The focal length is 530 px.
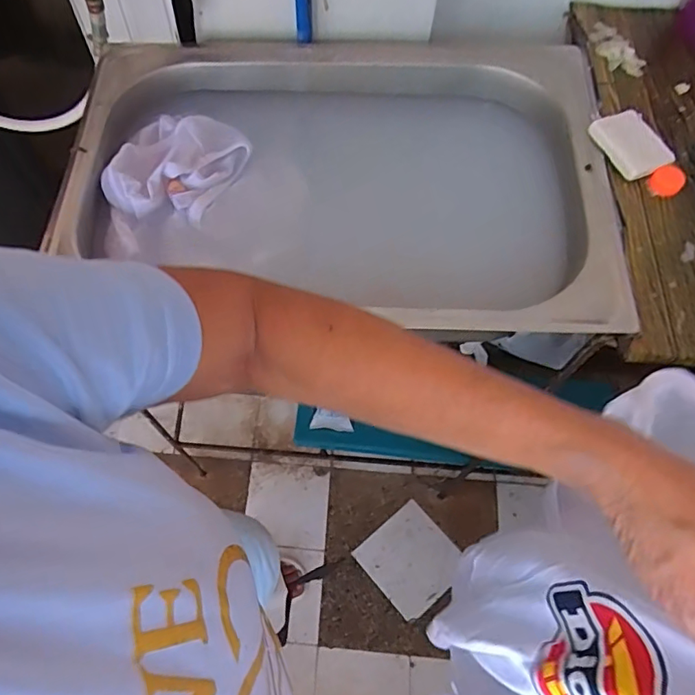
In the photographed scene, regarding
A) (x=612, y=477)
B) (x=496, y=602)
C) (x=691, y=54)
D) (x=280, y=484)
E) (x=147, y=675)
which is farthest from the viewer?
(x=280, y=484)

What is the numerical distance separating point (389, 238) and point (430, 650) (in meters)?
0.87

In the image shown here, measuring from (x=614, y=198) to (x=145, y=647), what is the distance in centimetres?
61.7

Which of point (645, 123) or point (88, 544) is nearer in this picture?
point (88, 544)

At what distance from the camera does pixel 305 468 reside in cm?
127.9

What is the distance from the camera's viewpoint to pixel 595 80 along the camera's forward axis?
2.215 feet

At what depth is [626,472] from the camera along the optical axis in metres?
0.24

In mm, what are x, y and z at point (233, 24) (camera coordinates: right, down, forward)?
(-149, -412, 690)

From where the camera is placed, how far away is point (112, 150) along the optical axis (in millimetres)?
631

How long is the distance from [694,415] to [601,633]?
0.576 ft

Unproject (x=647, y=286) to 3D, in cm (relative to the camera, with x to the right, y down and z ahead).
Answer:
(29.2, -5.9, 55.2)

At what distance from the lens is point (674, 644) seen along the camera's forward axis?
1.049ft

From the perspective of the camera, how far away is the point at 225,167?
0.65m

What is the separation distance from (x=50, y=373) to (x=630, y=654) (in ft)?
1.27

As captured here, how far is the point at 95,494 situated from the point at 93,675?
60 millimetres

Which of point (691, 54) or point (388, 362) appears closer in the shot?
point (388, 362)

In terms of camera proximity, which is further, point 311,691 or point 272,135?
point 311,691

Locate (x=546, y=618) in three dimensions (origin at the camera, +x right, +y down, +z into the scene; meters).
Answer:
(0.166, 0.229, 0.446)

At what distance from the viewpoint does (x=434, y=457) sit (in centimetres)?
101.2

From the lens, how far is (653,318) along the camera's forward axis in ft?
1.76

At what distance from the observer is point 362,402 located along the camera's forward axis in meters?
0.30

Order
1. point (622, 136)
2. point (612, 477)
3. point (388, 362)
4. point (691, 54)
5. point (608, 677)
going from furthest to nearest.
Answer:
point (691, 54) → point (622, 136) → point (608, 677) → point (388, 362) → point (612, 477)

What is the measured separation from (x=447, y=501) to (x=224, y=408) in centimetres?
59.8
